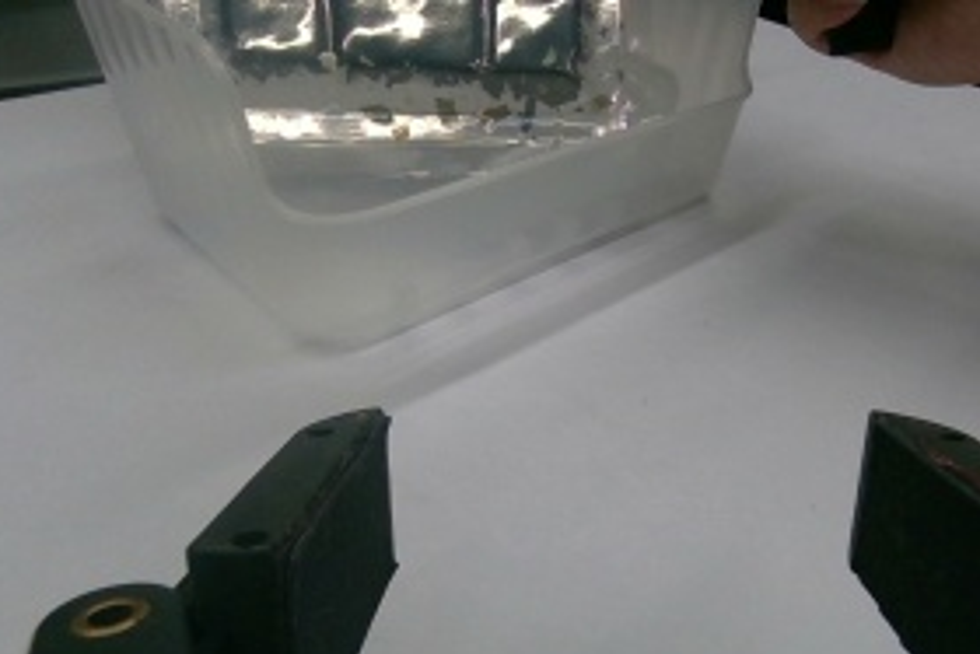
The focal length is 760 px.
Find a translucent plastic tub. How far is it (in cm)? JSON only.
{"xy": [397, 148], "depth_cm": 35.8}
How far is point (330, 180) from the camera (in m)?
0.332
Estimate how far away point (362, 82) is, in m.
0.338
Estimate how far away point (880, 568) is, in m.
0.097
